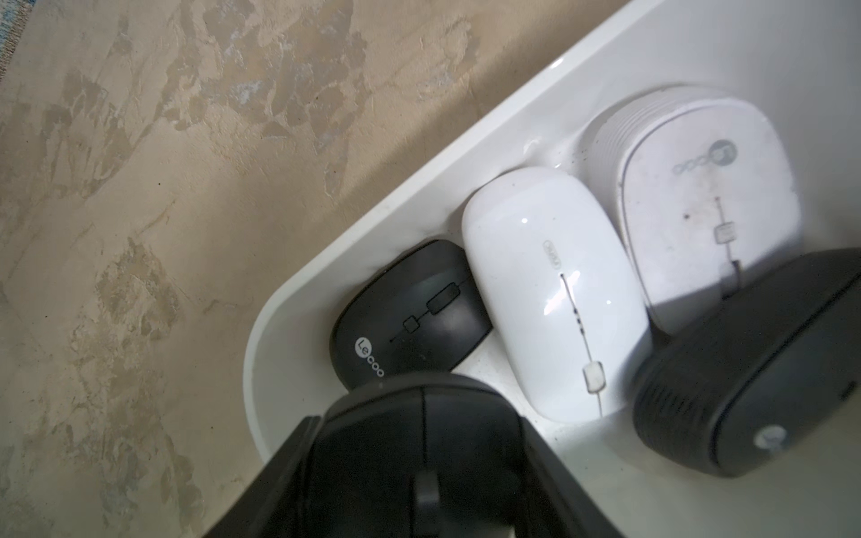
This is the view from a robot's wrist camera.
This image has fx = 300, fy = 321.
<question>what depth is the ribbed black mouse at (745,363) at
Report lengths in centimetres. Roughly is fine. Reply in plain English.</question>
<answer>In this image, the depth of the ribbed black mouse at (745,363) is roughly 10 cm.</answer>
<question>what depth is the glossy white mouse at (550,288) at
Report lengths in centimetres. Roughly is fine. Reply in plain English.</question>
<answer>In this image, the depth of the glossy white mouse at (550,288) is roughly 11 cm.</answer>
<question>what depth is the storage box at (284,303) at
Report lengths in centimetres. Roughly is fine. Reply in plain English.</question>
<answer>In this image, the depth of the storage box at (284,303) is roughly 12 cm.</answer>
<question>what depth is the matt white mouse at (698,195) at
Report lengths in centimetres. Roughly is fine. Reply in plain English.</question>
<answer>In this image, the depth of the matt white mouse at (698,195) is roughly 11 cm.</answer>
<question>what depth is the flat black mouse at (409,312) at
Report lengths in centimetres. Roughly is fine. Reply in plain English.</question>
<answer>In this image, the depth of the flat black mouse at (409,312) is roughly 14 cm.</answer>
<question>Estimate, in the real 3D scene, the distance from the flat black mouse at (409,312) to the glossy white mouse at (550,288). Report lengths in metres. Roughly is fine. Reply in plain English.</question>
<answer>A straight line from the flat black mouse at (409,312) to the glossy white mouse at (550,288) would be 0.06 m long.</answer>
